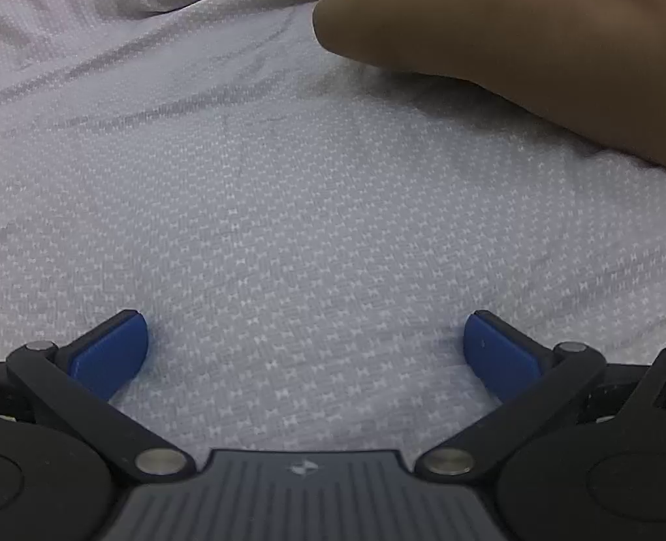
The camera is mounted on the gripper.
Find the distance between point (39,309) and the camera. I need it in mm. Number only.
154
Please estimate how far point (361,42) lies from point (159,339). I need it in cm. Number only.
17.9
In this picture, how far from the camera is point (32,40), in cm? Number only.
37.9
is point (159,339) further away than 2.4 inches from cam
Yes
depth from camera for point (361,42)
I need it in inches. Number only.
9.2
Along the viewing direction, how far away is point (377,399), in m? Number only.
0.133
